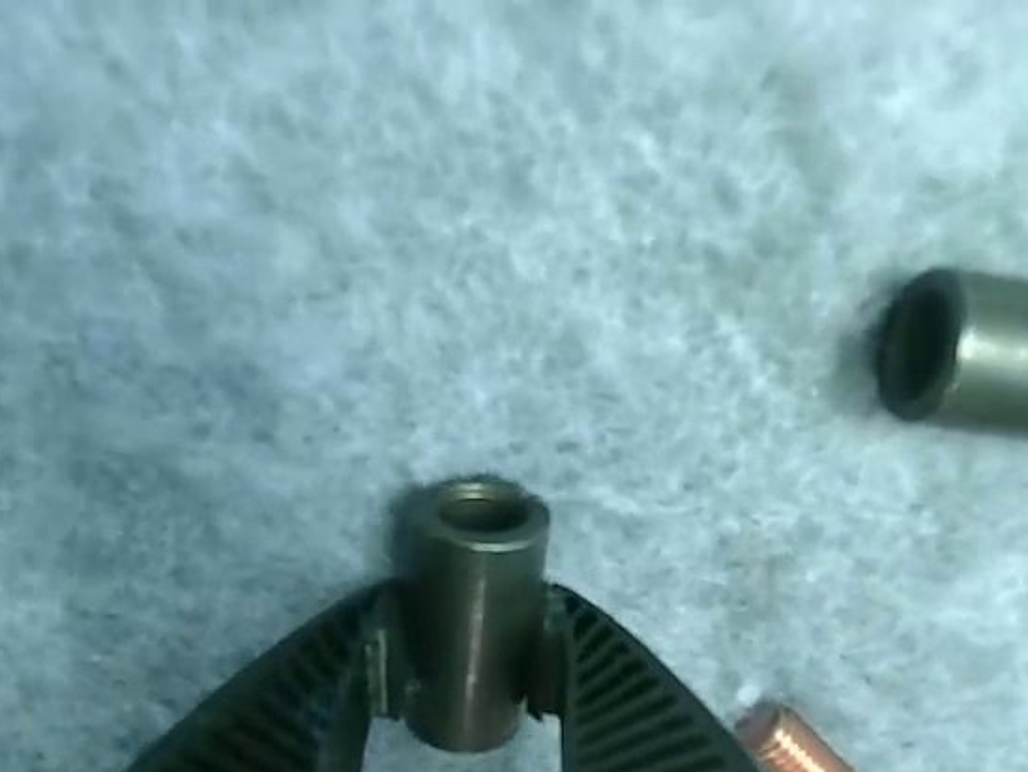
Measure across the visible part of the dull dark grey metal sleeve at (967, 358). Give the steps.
True size ~ 1.6 cm
Endpoints: (961, 423), (975, 272)
Size in pixels = sqrt((975 - 961)**2 + (423 - 272)**2) = 152 px
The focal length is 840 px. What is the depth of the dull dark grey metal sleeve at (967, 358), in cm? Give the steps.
Distance from the camera = focal length * true size / size in pixels = 840 * 1.6 / 152 = 8.8 cm
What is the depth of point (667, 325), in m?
0.103
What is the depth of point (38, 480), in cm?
11.5
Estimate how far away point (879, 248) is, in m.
0.098
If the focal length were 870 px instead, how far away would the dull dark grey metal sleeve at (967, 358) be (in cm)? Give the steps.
Distance from the camera = focal length * true size / size in pixels = 870 * 1.6 / 152 = 9.2 cm
